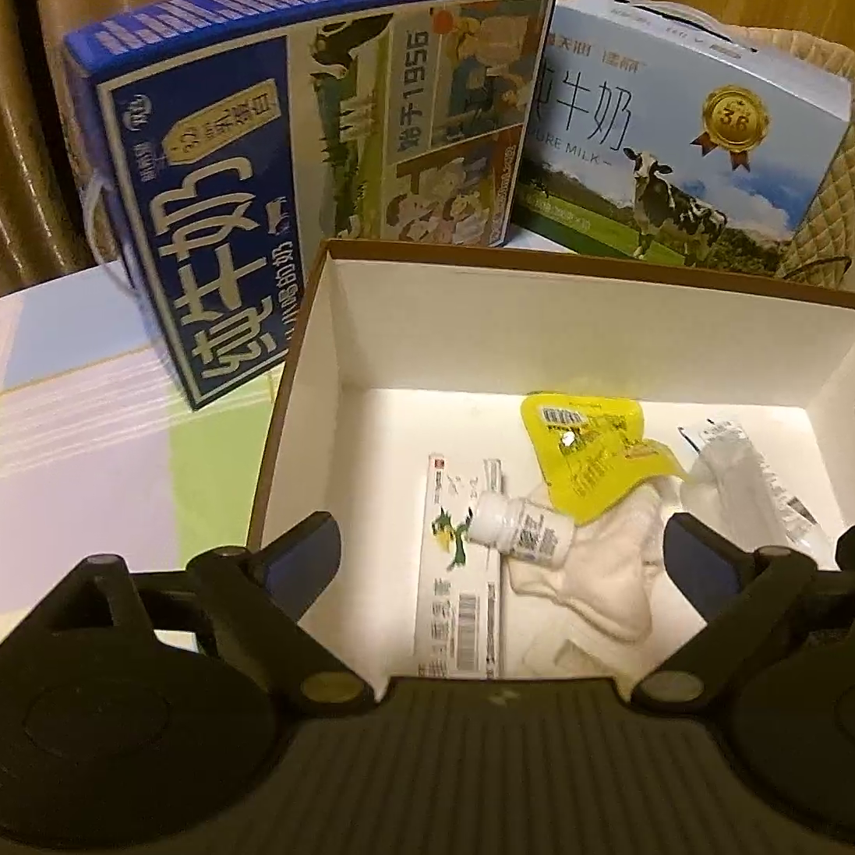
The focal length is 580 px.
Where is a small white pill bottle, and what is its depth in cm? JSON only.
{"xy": [532, 533], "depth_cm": 26.2}
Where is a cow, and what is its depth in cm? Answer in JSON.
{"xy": [688, 224], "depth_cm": 40.9}
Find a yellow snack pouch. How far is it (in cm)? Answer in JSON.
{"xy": [593, 452], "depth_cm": 31.9}
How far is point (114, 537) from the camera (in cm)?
27.0
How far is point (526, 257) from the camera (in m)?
0.290
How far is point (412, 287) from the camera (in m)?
0.300
